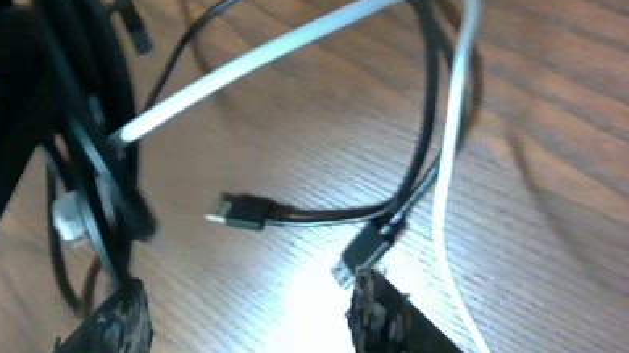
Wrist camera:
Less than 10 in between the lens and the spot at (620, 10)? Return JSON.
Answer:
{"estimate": true}
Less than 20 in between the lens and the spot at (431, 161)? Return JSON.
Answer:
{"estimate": true}
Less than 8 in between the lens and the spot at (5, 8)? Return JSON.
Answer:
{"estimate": true}
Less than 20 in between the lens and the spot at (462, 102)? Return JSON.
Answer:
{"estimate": true}
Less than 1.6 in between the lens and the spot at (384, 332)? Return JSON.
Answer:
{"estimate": false}
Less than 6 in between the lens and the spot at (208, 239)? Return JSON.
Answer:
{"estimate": false}
